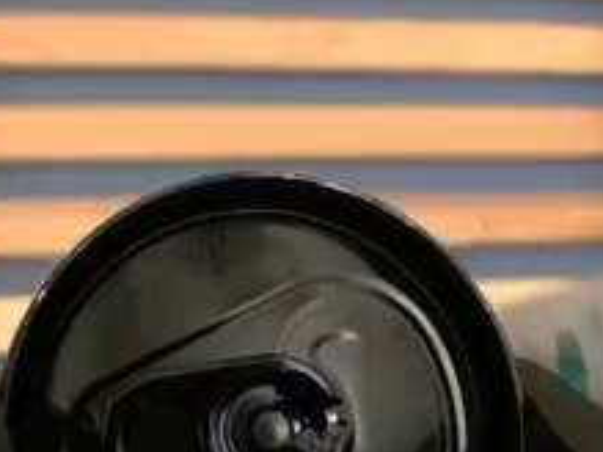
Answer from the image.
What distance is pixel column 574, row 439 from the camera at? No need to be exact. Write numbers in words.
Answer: Eight centimetres.
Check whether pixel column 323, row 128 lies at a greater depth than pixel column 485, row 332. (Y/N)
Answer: Y.
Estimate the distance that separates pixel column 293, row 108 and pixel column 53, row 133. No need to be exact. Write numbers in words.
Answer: Seven centimetres.
